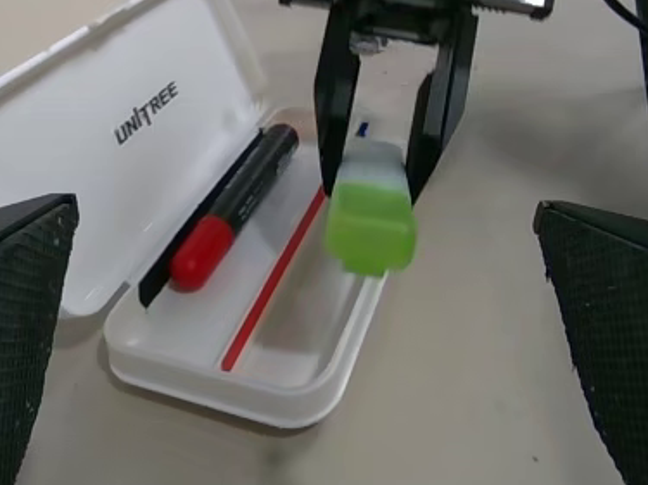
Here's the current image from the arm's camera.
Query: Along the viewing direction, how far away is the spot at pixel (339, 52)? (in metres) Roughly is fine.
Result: ~0.24 metres.
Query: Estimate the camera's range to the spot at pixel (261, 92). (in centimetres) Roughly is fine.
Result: ~37 centimetres.
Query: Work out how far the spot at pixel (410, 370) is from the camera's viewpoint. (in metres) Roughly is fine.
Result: ~0.23 metres.
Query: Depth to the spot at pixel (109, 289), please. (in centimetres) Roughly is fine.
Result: ~25 centimetres.
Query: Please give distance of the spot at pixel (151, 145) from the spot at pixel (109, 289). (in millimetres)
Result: ~72 millimetres.
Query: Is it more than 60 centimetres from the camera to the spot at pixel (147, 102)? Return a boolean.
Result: False
